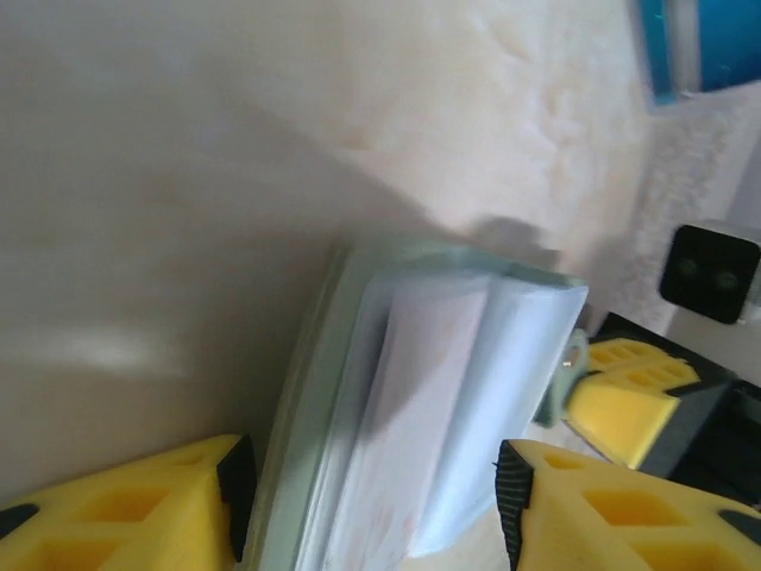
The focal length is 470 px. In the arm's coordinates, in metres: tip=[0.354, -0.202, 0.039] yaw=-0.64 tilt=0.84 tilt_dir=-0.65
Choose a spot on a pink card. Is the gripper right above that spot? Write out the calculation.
Pink card: pixel (416, 391)
Going straight down, the gripper lands at: (359, 448)
Gap right in the picture ≈ 0.018 m
Gap up in the picture ≈ 0.004 m
Picture right, in the arm's axes = (cos(yaw), sin(yaw)) = (cos(-0.64), sin(-0.64)) = (0.802, -0.597)
Picture up, in the arm's axes = (-sin(yaw), cos(yaw)) = (0.597, 0.802)
Move = gap right × picture right + gap up × picture up = 0.018 × (0.802, -0.597) + 0.004 × (0.597, 0.802) = (0.017, -0.008) m
New position = tip + move = (0.354, -0.202) + (0.017, -0.008) = (0.371, -0.210) m
Length of the move = √(0.017² + (-0.008)²) = 0.019 m
Lined up (within 0.02 m)? 0.019 < 0.02, so yes
